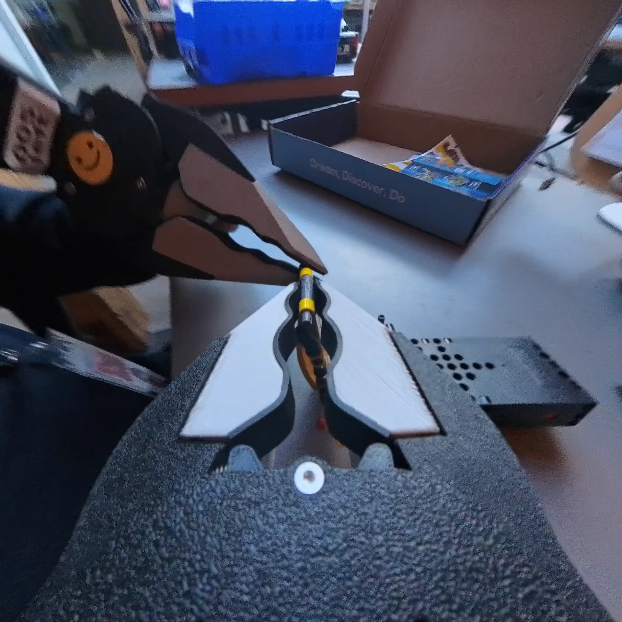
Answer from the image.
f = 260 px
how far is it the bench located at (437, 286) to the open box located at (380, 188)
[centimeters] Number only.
14.5
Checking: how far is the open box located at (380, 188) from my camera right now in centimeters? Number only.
32.0
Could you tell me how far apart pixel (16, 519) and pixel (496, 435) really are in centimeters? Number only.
21.0
